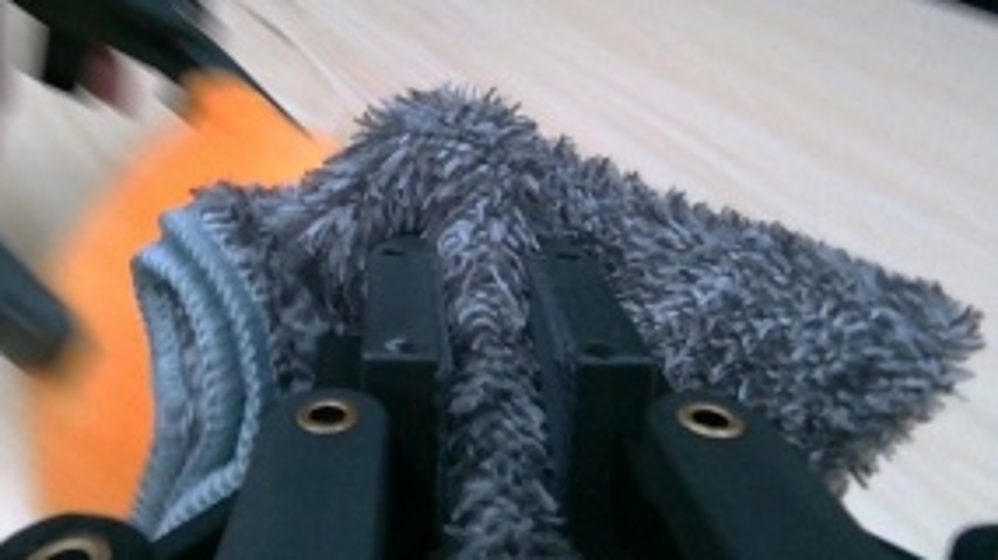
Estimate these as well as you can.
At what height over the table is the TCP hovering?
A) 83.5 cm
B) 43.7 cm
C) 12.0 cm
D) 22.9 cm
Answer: C
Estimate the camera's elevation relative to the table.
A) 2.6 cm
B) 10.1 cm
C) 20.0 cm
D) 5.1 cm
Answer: C
